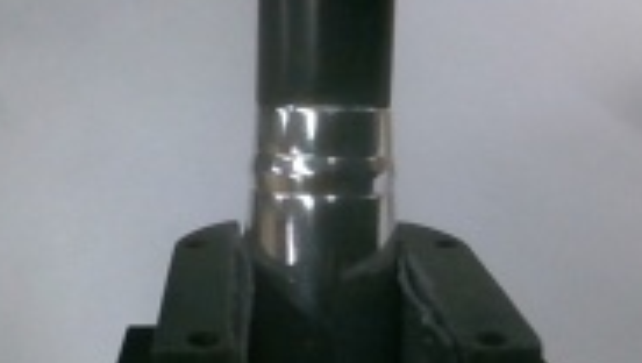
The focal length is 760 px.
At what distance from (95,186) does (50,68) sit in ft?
0.285

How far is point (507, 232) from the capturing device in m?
0.235

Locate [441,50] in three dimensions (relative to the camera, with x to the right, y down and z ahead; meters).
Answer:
(0.044, -0.049, 0.297)

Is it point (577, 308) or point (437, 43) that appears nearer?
point (577, 308)

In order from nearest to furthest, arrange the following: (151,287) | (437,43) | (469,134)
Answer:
1. (151,287)
2. (469,134)
3. (437,43)

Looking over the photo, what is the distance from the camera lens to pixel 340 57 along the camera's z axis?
7.3 cm

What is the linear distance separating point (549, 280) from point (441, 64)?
4.03 inches

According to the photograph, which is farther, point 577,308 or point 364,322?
point 577,308

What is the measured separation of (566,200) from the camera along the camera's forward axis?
240 mm

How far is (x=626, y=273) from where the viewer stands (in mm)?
219

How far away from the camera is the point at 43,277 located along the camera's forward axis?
0.252m

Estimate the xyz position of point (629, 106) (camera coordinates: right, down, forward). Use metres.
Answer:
(0.100, -0.024, 0.262)

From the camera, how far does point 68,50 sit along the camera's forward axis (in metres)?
0.342

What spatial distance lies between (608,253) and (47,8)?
0.283m

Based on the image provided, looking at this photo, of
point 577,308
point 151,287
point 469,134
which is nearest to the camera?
point 577,308

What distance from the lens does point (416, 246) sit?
0.088 metres

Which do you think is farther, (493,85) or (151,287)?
(493,85)

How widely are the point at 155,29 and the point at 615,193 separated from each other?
0.205 metres

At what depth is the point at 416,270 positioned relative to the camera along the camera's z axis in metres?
0.084

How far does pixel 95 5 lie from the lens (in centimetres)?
36.5

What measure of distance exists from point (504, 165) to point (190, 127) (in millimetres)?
117

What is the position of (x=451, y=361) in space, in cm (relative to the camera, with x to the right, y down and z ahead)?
(1.2, 1.7, 7.2)

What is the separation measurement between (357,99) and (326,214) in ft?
0.037
